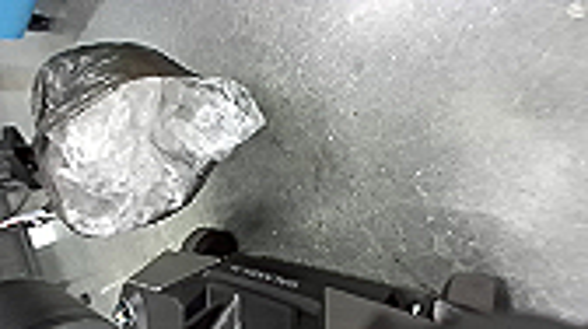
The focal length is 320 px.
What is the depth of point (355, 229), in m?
0.592
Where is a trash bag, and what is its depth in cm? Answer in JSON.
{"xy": [141, 120], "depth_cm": 43.2}
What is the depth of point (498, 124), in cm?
43.1
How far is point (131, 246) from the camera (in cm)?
117.6
